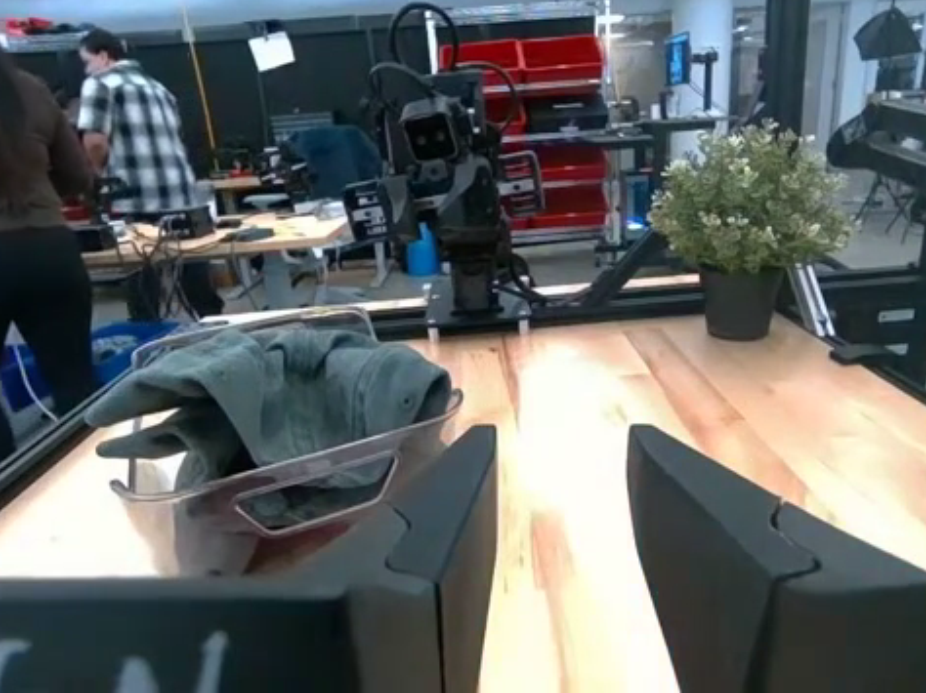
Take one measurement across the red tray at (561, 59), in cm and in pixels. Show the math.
Real size ~ 51.0 cm
Opposite edges: (523, 62), (603, 56)
Size in pixels = sqrt((603 - 523)**2 + (62 - 56)**2) = 80 px
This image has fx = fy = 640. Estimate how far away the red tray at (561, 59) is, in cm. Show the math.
Depth = focal length * real size / size in pixels = 640 * 51.0 / 80 = 408.0 cm
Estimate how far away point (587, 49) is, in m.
3.984
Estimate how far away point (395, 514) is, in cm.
7.3
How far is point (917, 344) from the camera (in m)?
0.820
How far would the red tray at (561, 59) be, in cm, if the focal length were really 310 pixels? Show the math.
Depth = focal length * real size / size in pixels = 310 * 51.0 / 80 = 197.6 cm
